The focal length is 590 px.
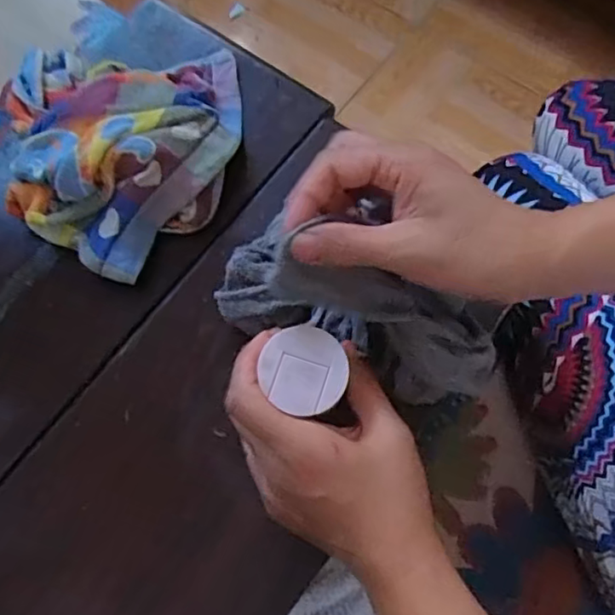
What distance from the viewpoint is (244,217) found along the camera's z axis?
439 millimetres

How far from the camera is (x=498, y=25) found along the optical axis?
105.7 cm

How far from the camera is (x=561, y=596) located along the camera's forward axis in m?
0.485

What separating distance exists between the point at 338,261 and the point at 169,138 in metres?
0.176

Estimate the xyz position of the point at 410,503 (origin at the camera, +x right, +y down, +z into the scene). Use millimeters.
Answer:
(54, 103, 312)

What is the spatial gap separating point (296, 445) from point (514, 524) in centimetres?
27.7

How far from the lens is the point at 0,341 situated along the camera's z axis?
41.8 cm

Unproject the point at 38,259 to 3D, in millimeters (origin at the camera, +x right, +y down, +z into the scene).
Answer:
(-198, -35, 432)

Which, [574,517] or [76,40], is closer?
[574,517]

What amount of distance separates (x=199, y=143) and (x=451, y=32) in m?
0.825

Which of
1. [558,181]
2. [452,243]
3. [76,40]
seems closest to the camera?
[452,243]

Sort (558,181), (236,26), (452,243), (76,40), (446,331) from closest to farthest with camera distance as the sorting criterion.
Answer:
(452,243)
(446,331)
(558,181)
(76,40)
(236,26)

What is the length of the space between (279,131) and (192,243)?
11.3cm

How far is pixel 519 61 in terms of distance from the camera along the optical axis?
3.438ft

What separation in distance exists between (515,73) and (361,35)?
27.9 centimetres

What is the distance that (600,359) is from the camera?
17.84 inches

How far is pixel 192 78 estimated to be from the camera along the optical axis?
1.511 ft

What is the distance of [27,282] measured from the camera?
0.428 meters

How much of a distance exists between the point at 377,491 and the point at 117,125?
28.8cm

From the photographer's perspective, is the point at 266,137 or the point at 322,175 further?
the point at 266,137

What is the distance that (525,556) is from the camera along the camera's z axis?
1.598 feet

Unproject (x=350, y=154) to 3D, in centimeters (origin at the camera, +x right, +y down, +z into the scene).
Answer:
(2.2, -7.9, 30.5)
